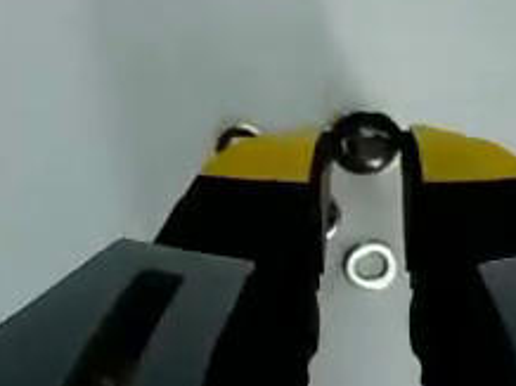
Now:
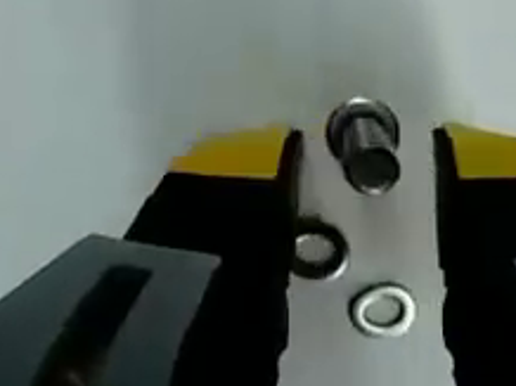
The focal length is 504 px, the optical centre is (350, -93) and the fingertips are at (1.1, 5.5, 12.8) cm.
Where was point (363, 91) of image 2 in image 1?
[357, 103]
